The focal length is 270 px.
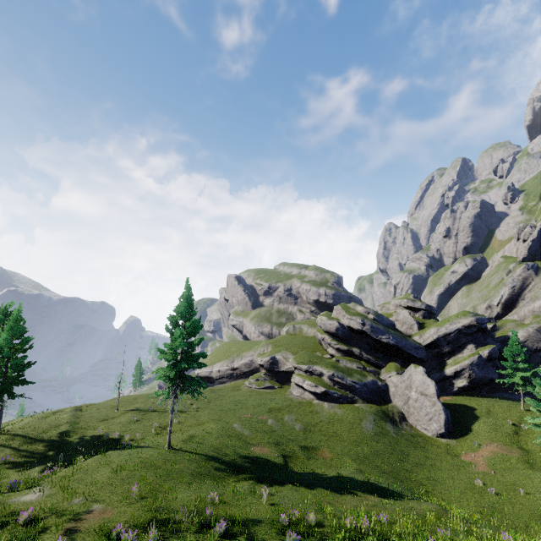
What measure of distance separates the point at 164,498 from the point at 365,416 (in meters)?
28.9

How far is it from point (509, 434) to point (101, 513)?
4367cm

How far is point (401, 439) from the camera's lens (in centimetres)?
3416

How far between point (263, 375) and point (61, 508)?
37229 millimetres

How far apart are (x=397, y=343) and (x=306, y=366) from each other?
628 inches

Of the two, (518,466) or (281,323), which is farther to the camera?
(281,323)

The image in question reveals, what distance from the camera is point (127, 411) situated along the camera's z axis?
119 ft

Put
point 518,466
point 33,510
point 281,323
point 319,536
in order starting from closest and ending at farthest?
point 319,536
point 33,510
point 518,466
point 281,323

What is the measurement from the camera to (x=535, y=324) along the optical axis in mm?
46250

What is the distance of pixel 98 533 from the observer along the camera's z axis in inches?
529

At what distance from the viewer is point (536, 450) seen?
30641 millimetres

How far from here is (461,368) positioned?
142 feet

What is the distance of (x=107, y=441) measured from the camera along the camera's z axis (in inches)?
1097

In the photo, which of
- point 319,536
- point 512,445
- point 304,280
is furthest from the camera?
point 304,280

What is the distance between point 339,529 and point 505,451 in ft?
93.1

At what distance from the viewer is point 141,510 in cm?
1533

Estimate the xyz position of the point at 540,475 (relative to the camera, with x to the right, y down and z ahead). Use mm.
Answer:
(26053, 19774, 26094)

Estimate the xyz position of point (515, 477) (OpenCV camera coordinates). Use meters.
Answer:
(24.47, 20.67, 27.05)

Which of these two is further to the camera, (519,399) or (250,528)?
(519,399)

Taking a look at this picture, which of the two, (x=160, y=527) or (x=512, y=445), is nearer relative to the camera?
(x=160, y=527)

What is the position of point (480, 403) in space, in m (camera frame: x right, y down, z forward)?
(30.84, 19.55, 39.72)

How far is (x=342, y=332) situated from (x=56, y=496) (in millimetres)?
41735

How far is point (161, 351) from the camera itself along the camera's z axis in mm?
25234
